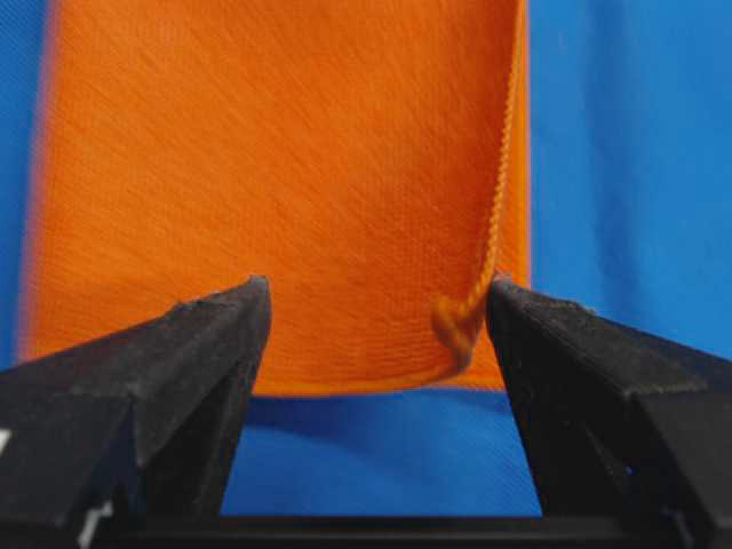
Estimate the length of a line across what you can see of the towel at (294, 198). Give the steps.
Real size ≈ 14.3 cm
Edges: (37, 198), (527, 198)
Size in pixels = 527 − 37 = 490 px
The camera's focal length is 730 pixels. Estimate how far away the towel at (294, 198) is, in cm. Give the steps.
Depth = focal length × real size ÷ size in pixels = 730 × 14.3 ÷ 490 = 21.3 cm
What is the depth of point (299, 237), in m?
0.208
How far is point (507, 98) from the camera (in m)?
0.211
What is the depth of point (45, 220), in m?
0.207
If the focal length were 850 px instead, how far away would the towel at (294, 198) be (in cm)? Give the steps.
Depth = focal length × real size ÷ size in pixels = 850 × 14.3 ÷ 490 = 24.8 cm
